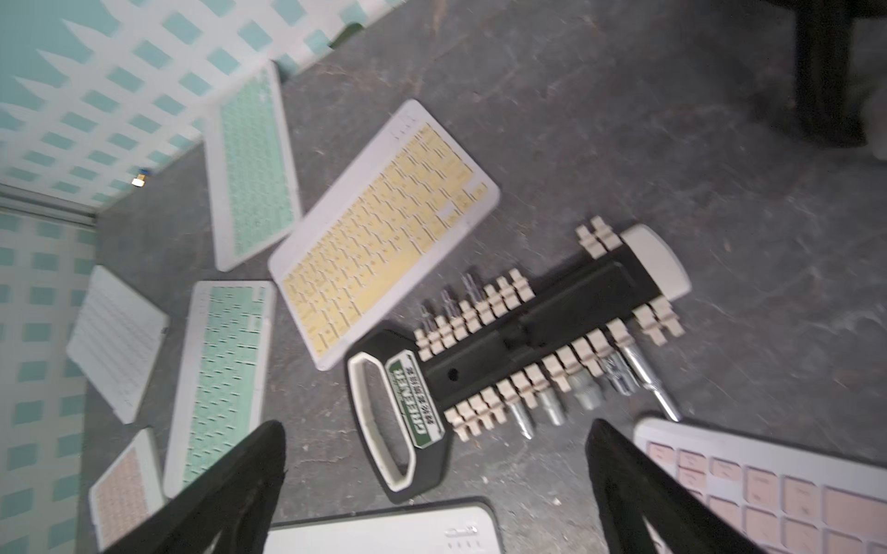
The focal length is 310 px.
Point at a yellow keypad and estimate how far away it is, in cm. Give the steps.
Position in the image: (379, 229)
Edges: (290, 312), (460, 145)
Size in pixels = √((460 − 290)² + (312 − 145)²) = 238 px
True size ≈ 25.0 cm
Distance from the camera = focal length × true size / size in pixels = 310 × 25.0 / 238 = 32.6 cm
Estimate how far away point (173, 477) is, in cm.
38.6
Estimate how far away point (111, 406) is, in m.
0.466
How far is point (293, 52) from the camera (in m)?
0.438
